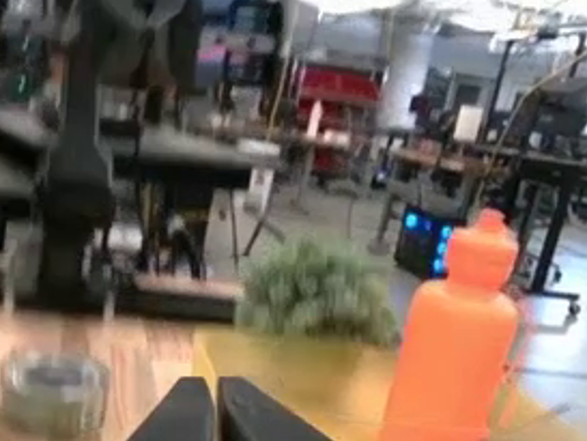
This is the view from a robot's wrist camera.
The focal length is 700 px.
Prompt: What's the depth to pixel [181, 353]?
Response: about 0.68 metres

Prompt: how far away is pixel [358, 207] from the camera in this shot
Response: about 5.81 metres

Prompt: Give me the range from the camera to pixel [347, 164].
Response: about 5.89 metres

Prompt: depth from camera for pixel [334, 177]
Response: about 5.91 metres

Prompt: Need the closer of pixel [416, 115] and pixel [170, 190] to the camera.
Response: pixel [170, 190]

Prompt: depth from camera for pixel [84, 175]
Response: about 0.69 metres

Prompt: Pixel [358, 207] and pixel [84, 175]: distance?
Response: about 5.17 metres

